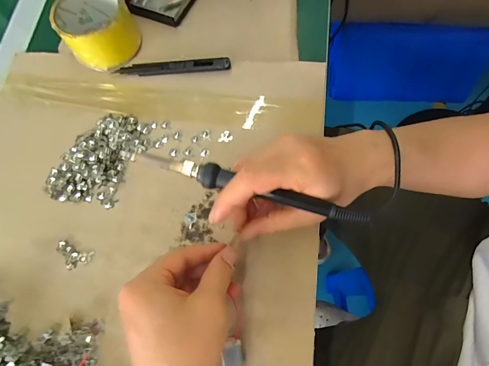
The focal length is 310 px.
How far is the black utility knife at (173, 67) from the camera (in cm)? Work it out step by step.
Opposite edges: (115, 71), (231, 64)
Real size across the line of sight ≈ 14.3 cm
Size in pixels = √((231 - 115)² + (71 - 64)²) = 116 px
Distance from the camera = focal length · real size / size in pixels = 310 · 14.3 / 116 = 38.2 cm
